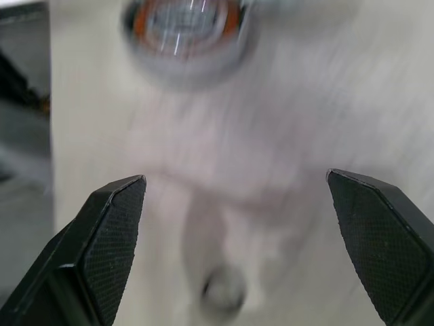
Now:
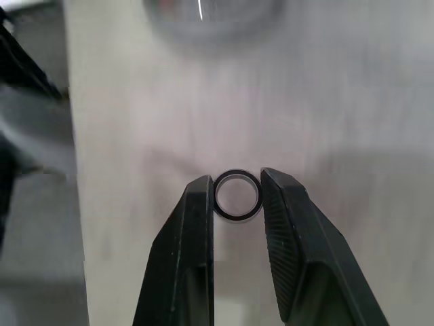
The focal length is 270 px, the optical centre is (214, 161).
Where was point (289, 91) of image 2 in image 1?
[256, 116]
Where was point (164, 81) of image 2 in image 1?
[144, 103]
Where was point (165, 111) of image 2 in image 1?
[144, 131]
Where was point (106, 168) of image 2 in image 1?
[87, 182]
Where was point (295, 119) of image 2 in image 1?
[260, 142]
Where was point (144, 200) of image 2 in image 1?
hidden
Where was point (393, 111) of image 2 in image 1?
[343, 137]
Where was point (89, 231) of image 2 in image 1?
hidden
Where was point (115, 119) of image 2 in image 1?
[98, 137]
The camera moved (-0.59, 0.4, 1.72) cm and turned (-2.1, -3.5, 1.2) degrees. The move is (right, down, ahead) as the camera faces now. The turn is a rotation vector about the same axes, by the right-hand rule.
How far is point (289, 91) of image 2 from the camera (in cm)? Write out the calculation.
Same point in image 1: (256, 116)
Lens distortion: small
With the camera's turn undone = (256, 116) rotated by (2.1, 3.5, -1.2) degrees = (272, 104)
Shift in x = 272 - 289 = -17 px
Pixels from centre = 272 - 214 = 58 px
Depth = (focal length · move right - pixels from centre · move ahead) / shift = (270 · (-0.59) - 58 · 1.72) / (-17) = (-159.3 - 99.76) / (-17) = -259.06 / (-17) = 15.2 cm
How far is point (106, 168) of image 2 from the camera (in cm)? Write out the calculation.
Same point in image 1: (87, 182)
Lens distortion: small
With the camera's turn undone = (87, 182) rotated by (2.1, 3.5, -1.2) degrees = (107, 174)
Shift in y = 174 - 168 = 6 px, too small to triangulate
Estimated depth ≈ 14.6 cm
